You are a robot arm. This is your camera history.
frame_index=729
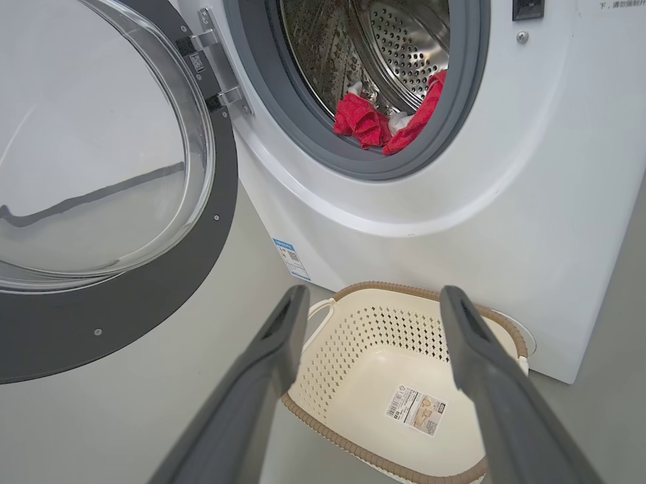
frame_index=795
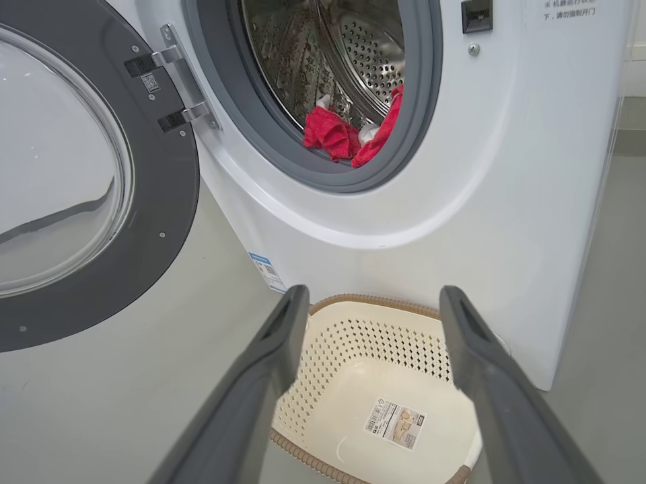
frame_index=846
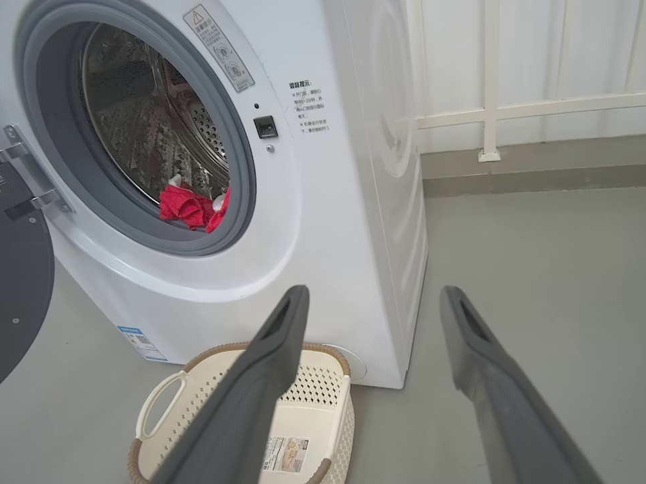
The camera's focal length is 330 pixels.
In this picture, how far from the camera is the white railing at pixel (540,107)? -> 0.891 metres
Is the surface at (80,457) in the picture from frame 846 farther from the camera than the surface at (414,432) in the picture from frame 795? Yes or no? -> yes
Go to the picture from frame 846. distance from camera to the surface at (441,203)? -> 1.025 metres
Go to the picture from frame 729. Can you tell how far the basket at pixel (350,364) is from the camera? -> 0.553 metres
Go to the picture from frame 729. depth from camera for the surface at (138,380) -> 0.703 metres
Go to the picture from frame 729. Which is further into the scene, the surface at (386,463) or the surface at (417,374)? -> the surface at (417,374)
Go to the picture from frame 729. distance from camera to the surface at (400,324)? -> 0.526 metres
